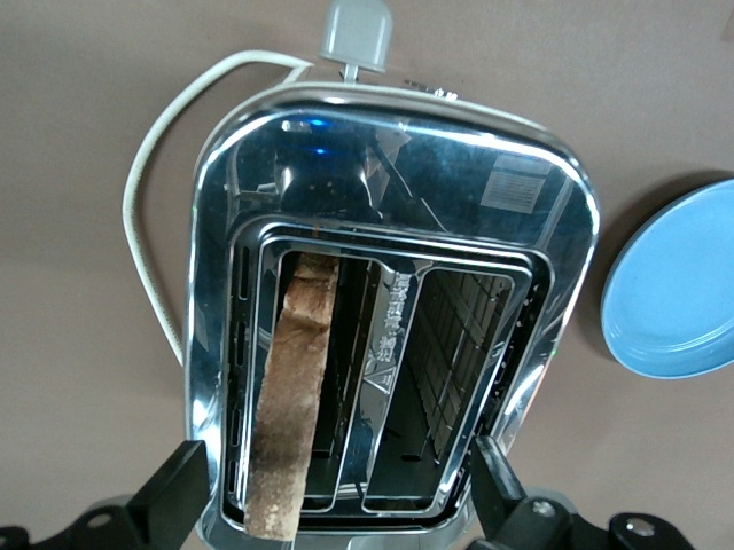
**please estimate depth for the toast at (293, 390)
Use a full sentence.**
Seen from the camera, the toast at (293, 390) lies at a depth of 13.8 centimetres.

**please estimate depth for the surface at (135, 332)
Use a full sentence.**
Seen from the camera, the surface at (135, 332) lies at a depth of 36.4 centimetres.

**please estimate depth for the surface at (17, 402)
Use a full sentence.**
Seen from the camera, the surface at (17, 402) lies at a depth of 38.3 centimetres.

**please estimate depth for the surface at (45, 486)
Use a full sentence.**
Seen from the camera, the surface at (45, 486) lies at a depth of 43.0 centimetres.

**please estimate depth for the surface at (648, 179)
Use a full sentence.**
Seen from the camera, the surface at (648, 179) lies at a depth of 35.5 centimetres.

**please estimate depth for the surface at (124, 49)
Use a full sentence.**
Seen from the camera, the surface at (124, 49) lies at a depth of 27.4 centimetres.

